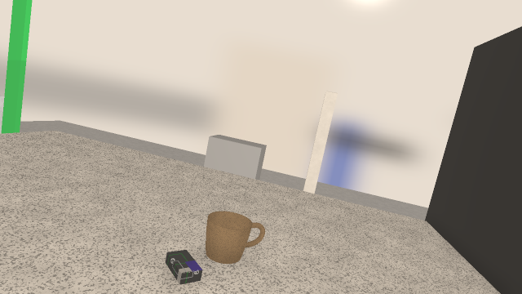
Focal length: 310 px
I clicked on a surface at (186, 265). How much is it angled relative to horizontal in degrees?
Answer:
0
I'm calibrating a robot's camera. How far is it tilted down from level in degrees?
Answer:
8
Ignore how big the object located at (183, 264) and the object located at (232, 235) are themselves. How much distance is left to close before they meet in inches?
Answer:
1.5
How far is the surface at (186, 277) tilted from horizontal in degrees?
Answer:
89
